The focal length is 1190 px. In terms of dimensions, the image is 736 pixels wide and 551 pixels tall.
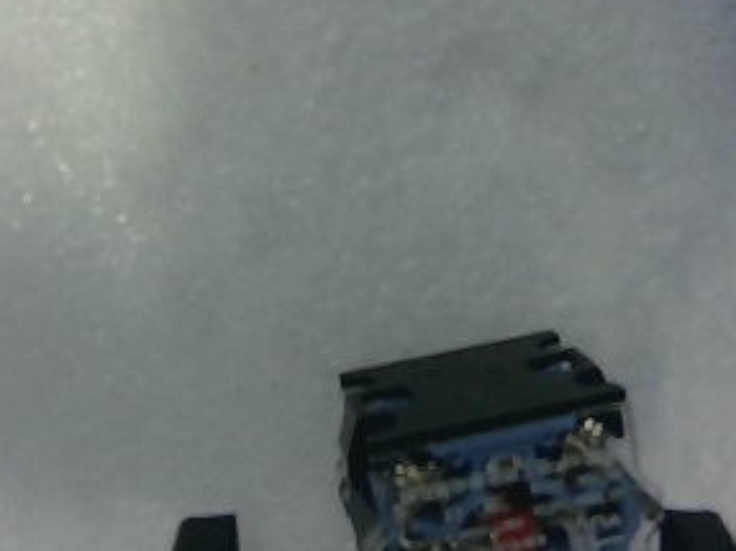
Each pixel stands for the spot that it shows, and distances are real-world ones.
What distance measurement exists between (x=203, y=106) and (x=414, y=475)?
0.058 meters

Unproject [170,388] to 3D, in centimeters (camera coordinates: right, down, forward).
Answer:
(-2.8, 1.6, 17.1)

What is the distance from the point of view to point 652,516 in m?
0.149

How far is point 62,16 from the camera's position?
0.157 metres

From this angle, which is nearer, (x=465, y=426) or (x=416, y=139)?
(x=465, y=426)

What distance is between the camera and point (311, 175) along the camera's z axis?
16.7cm

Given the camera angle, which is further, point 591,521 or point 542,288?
point 542,288

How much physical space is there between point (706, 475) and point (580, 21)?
7.3cm

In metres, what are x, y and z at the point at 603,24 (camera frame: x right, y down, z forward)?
(0.034, -0.036, 0.168)

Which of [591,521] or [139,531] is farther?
[139,531]

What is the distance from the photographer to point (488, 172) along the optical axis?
0.170m

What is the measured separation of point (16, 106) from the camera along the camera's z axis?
15.9cm

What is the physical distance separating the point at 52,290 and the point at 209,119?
0.105ft

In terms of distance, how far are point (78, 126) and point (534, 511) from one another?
0.256 ft

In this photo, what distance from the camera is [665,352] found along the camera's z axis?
0.181m

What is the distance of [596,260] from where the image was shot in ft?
0.578

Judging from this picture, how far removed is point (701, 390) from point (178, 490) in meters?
0.079

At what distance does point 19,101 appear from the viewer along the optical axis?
0.521ft

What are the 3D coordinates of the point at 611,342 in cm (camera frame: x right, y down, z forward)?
(3.6, 1.0, 17.9)

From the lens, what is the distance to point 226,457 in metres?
0.175
